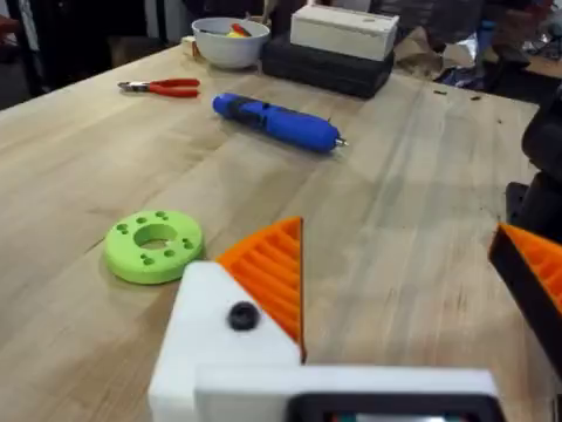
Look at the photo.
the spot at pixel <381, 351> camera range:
33.8cm
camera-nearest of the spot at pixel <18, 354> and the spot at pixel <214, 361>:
the spot at pixel <214, 361>
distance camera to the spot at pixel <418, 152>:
63.0cm
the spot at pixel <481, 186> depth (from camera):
56.4cm
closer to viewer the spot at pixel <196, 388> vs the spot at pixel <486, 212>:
the spot at pixel <196, 388>
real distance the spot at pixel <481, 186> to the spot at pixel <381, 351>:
32.9cm
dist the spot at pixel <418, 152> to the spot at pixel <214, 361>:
58.0cm
